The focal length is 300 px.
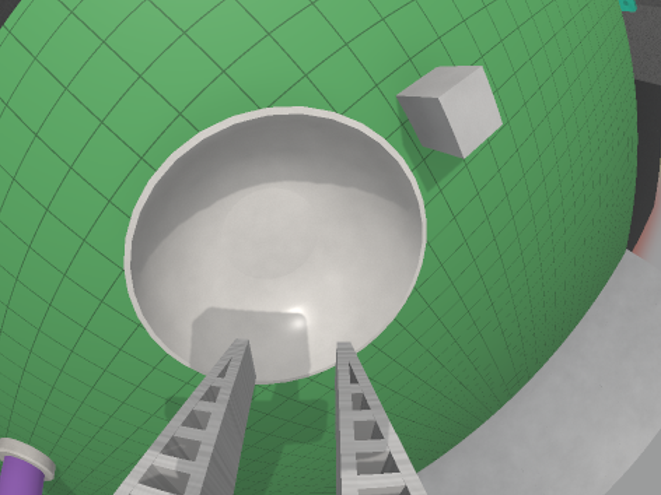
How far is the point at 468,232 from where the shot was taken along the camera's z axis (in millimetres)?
250

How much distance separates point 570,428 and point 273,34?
0.870m

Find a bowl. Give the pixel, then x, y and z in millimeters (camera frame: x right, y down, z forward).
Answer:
(275, 242), at (-34, -3, 182)

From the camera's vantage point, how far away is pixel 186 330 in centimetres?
15.2

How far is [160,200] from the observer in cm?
12.0

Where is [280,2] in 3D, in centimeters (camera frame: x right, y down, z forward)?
(-2.5, -13.2, 12.3)

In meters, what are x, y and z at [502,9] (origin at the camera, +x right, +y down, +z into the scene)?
(0.141, -0.194, 0.162)

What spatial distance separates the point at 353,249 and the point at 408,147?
3.08 inches

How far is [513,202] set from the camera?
25.7cm

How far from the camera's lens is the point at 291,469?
0.349 metres

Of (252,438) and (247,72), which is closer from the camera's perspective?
(247,72)

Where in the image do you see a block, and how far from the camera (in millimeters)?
[451, 109], 142 millimeters

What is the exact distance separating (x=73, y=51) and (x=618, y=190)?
74.6 centimetres

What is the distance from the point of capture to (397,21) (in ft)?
0.484

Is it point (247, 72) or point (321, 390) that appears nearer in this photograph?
point (247, 72)

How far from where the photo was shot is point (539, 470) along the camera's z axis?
17.44 inches

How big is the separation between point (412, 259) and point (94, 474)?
470 mm

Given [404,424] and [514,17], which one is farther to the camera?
[404,424]

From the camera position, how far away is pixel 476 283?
289 mm
